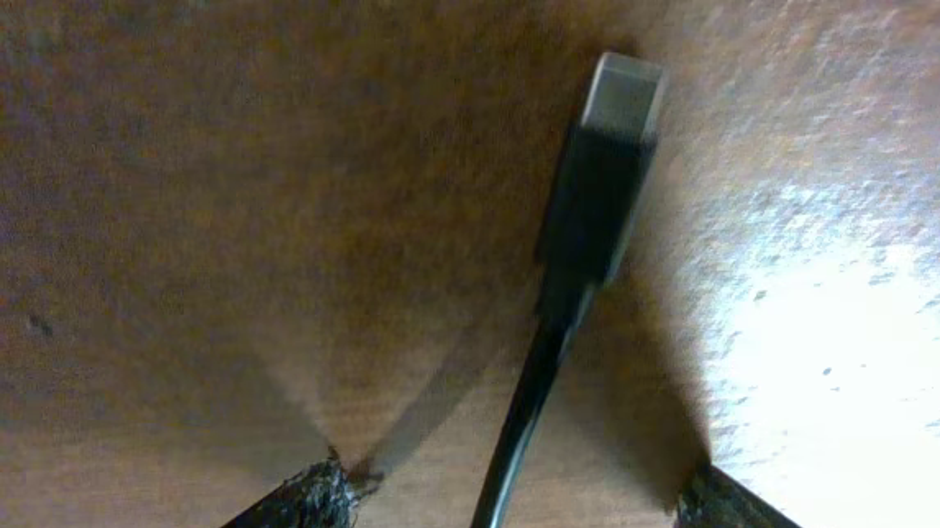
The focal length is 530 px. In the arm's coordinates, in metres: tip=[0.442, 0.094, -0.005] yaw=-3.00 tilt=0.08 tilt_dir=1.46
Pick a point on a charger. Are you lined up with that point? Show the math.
Charger: pixel (599, 164)
Going straight down, the gripper lands at: (520, 461)
Gap right in the image ~ 0.009 m
Gap up in the image ~ 0.058 m
Image right, in the arm's axes = (cos(yaw), sin(yaw)) = (cos(-3.00), sin(-3.00)) = (-0.990, -0.141)
Image up, in the arm's axes = (-sin(yaw), cos(yaw)) = (0.141, -0.990)
Move = gap right * image right + gap up * image up = 0.009 * (-0.990, -0.141) + 0.058 * (0.141, -0.990) = (-0.001, -0.059) m
New position = tip + move = (0.442, 0.094) + (-0.001, -0.059) = (0.441, 0.035) m
Distance to move = sqrt((-0.001)**2 + (-0.059)**2) = 0.059 m
Lined up (within 0.02 m)? 0.059 >= 0.02, so no
